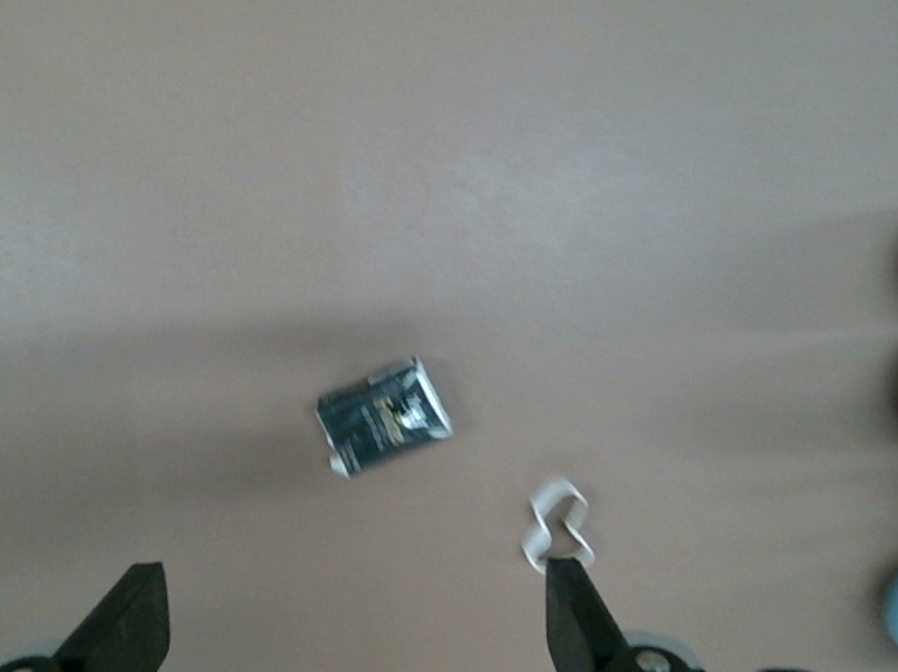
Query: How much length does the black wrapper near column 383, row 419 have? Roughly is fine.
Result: 76 mm.
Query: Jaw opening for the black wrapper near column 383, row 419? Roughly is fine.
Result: 53 mm.
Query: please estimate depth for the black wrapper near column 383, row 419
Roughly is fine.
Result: 413 mm.
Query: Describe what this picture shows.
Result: A small dark packet with silvery edges and a white, curvy cutter-like outline lie on a plain beige-grey surface, with two black gripper fingers at the bottom and part of a blue object at the right edge.
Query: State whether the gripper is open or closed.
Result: The gripper is open.
